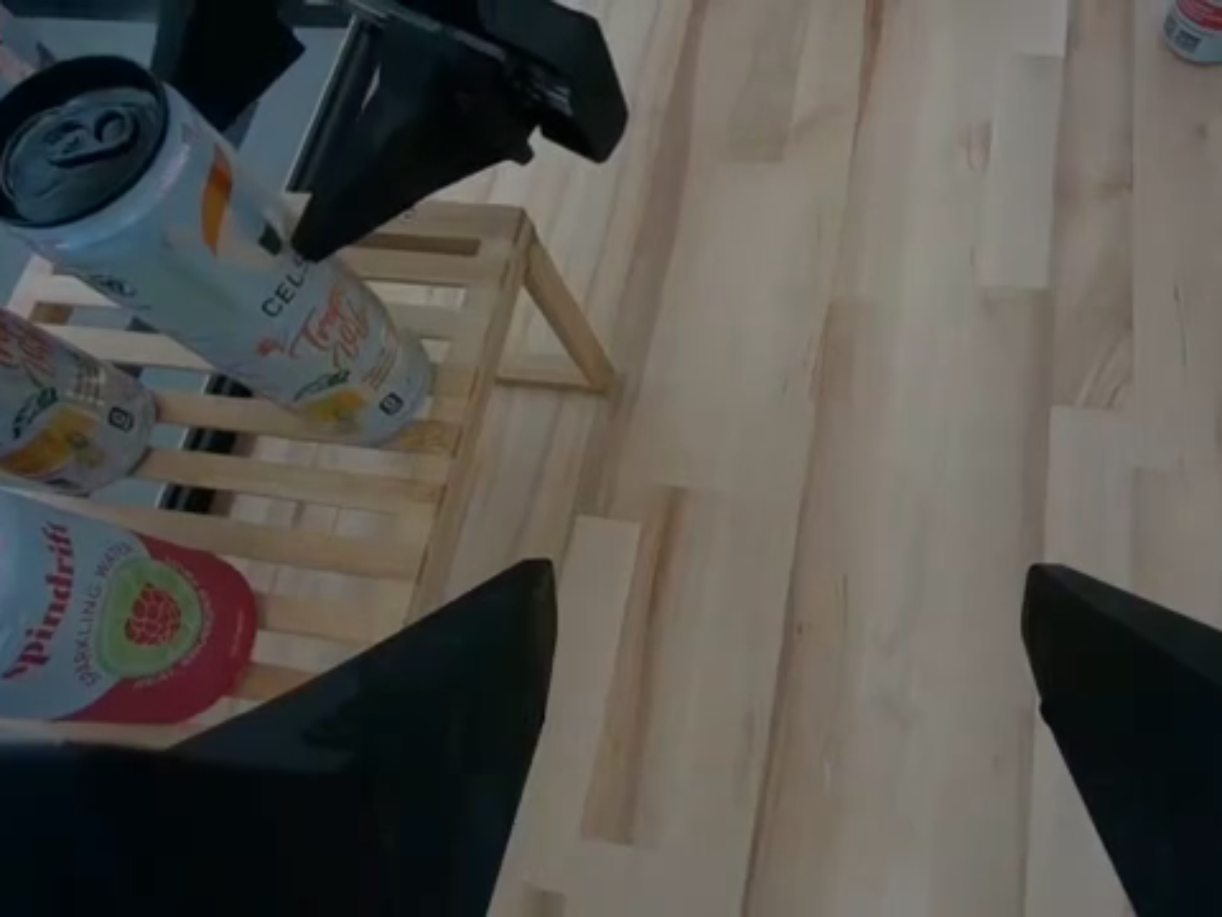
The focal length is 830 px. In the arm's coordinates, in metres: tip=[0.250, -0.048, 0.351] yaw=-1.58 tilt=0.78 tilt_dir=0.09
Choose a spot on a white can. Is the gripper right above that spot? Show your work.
White can: at (82, 622)
Spot straight below the gripper: (819, 780)
Error right in the image ≈ -0.220 m
Error up in the image ≈ 0.031 m
Image right, in the arm's axes = (cos(yaw), sin(yaw)) = (cos(-1.58), sin(-1.58)) = (-0.009, -1.000)
Image up, in the arm's axes = (-sin(yaw), cos(yaw)) = (1.000, -0.009)
Move = error right · image right + error up · image up = -0.220 · (-0.009, -1.000) + 0.031 · (1.000, -0.009) = (0.033, 0.220) m
Target = tip + move = (0.250, -0.048) + (0.033, 0.220) = (0.283, 0.172) m
Length of the move = √(0.033² + 0.220²) = 0.222 m
Lined up (within 0.02 m)? 0.222 ≥ 0.02, so no
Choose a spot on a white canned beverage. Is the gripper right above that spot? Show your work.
White canned beverage: at (100, 164)
Spot straight below the gripper: (819, 780)
Error right in the image ≈ -0.180 m
Error up in the image ≈ 0.132 m
Image right, in the arm's axes = (cos(yaw), sin(yaw)) = (cos(-1.58), sin(-1.58)) = (-0.009, -1.000)
Image up, in the arm's axes = (-sin(yaw), cos(yaw)) = (1.000, -0.009)
Move = error right · image right + error up · image up = -0.180 · (-0.009, -1.000) + 0.132 · (1.000, -0.009) = (0.134, 0.179) m
Target = tip + move = (0.250, -0.048) + (0.134, 0.179) = (0.384, 0.131) m
Length of the move = √(0.134² + 0.179²) = 0.224 m
Lined up (within 0.02 m)? 0.224 ≥ 0.02, so no
